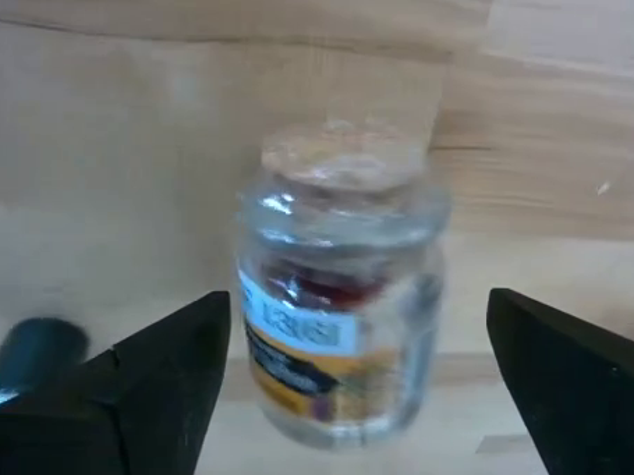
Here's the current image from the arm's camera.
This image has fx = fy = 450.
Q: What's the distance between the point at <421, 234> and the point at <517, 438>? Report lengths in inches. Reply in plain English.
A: The distance from the point at <421, 234> to the point at <517, 438> is 4.6 in.
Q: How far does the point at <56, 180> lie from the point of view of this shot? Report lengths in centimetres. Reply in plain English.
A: From the viewpoint of this photo, the point at <56, 180> is 9.8 cm away.
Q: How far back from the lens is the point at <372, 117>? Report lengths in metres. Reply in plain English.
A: The z-distance from the camera to the point at <372, 117> is 0.100 m.
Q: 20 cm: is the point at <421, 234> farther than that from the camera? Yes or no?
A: No.
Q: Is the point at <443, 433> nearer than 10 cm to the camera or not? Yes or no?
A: No.
